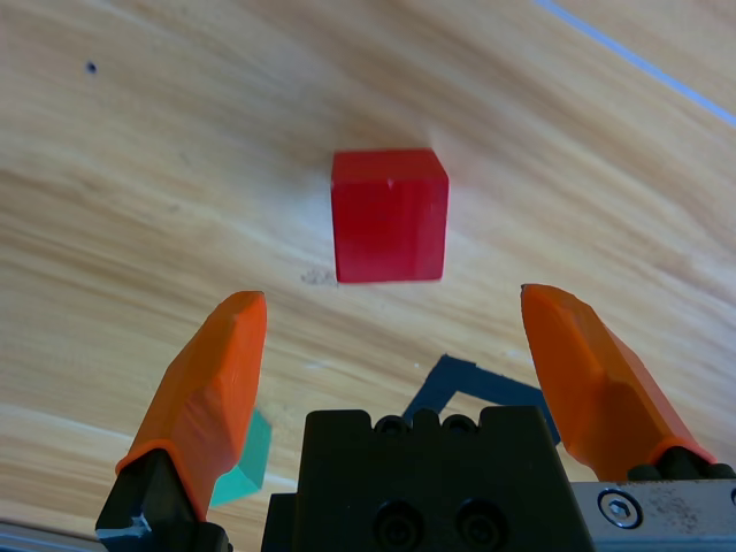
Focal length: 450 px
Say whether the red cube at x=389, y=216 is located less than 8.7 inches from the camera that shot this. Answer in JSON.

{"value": true}

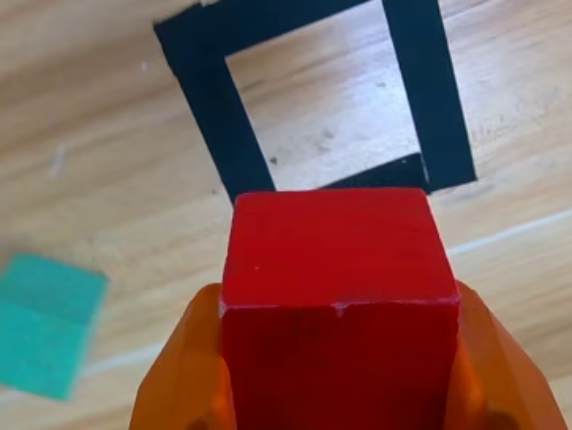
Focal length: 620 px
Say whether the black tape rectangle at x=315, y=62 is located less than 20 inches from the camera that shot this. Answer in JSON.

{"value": true}

